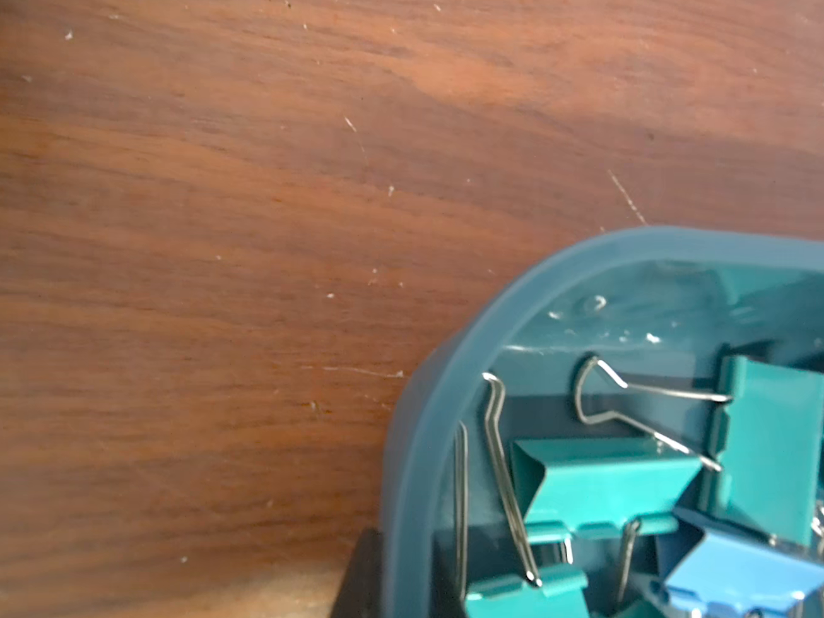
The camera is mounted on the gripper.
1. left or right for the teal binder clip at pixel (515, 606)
Right, as far as I can tell.
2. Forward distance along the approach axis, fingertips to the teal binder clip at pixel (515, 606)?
Roughly 0.5 cm ahead of the tips.
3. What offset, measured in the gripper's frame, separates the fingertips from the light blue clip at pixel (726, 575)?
10.3 cm to the right, 4.4 cm down and 1.7 cm forward to reach the light blue clip at pixel (726, 575).
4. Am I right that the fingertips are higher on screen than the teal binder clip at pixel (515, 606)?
Yes.
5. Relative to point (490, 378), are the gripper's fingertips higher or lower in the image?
The gripper's fingertips are lower in the image.
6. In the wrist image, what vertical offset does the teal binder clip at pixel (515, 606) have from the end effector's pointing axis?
About 3.8 cm down.
